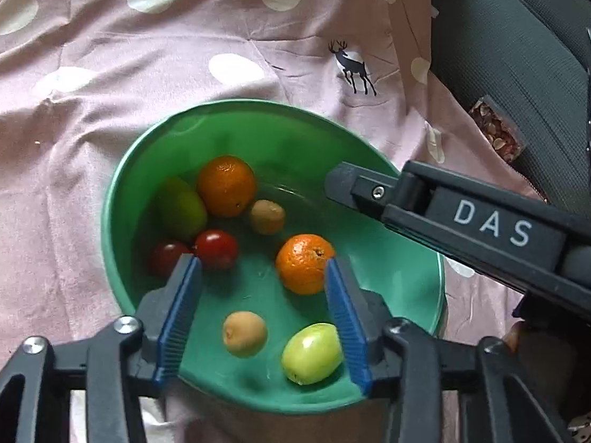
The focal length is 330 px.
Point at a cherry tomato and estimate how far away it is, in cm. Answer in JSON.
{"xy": [217, 250], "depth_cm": 21.0}
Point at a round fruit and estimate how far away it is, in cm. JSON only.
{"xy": [226, 185], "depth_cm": 22.6}
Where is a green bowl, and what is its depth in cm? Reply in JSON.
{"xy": [291, 147], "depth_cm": 26.3}
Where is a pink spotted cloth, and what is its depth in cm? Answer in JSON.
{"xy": [14, 43], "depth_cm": 27.9}
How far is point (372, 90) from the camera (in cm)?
47.4
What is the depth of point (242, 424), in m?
0.15
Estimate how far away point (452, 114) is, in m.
0.53
